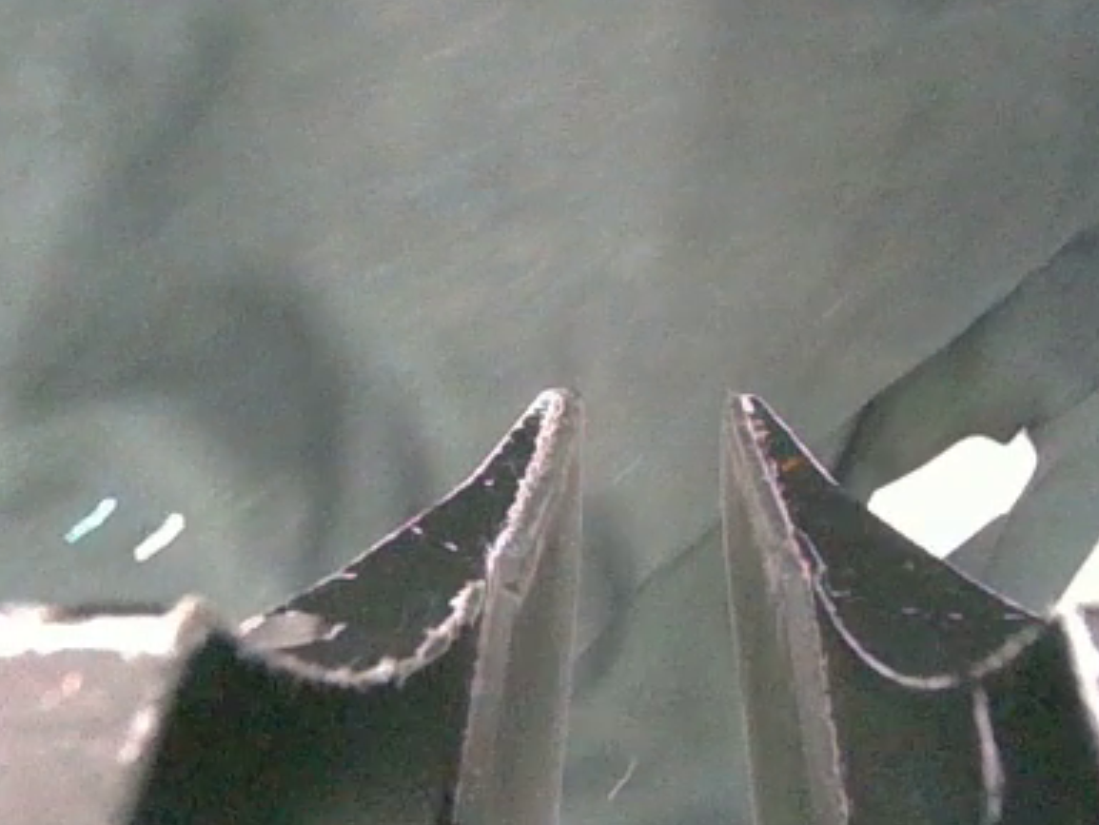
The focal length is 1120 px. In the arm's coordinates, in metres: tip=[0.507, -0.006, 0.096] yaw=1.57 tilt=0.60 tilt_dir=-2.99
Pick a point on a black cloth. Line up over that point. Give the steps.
Black cloth: pixel (329, 18)
Spot straight below the gripper: (697, 251)
Error right in the image ≈ -0.074 m
Error up in the image ≈ 0.048 m
Image right, in the arm's axes = (cos(yaw), sin(yaw)) = (cos(1.57), sin(1.57)) = (0.001, 1.000)
Image up, in the arm's axes = (-sin(yaw), cos(yaw)) = (-1.000, 0.001)
Move = error right · image right + error up · image up = -0.074 · (0.001, 1.000) + 0.048 · (-1.000, 0.001) = (-0.048, -0.074) m
New position = tip + move = (0.507, -0.006) + (-0.048, -0.074) = (0.459, -0.080) m
Distance to move = √((-0.048)² + (-0.074)²) = 0.088 m
Lined up before the move (within 0.02 m)? 0.088 ≥ 0.02, so no
